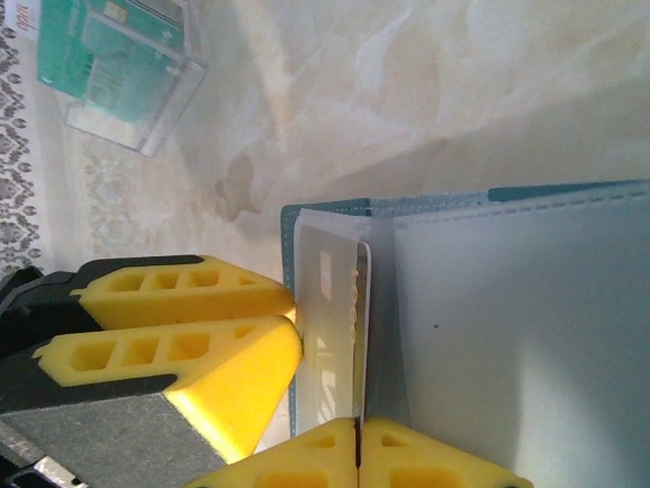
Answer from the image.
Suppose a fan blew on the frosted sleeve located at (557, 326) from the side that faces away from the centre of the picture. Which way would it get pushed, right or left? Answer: left
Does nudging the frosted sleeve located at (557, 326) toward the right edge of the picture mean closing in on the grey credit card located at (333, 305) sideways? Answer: no
